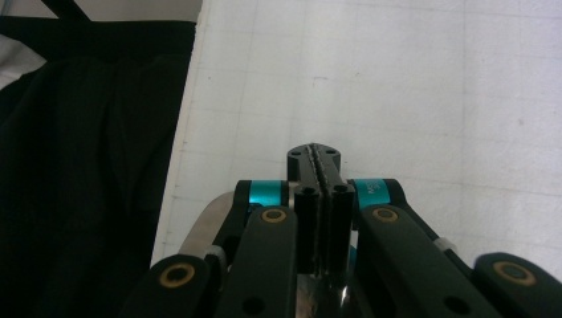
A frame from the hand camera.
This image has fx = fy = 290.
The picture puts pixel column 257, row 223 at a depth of 6.7 centimetres.
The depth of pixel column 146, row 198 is 28.8 centimetres.
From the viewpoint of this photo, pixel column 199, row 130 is 12.7 centimetres away.
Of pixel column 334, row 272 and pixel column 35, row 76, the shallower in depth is pixel column 334, row 272.
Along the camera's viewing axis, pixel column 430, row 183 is 11.6 centimetres out.
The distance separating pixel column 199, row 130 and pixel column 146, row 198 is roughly 19.6 centimetres.
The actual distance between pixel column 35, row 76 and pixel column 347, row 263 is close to 34.8 centimetres.
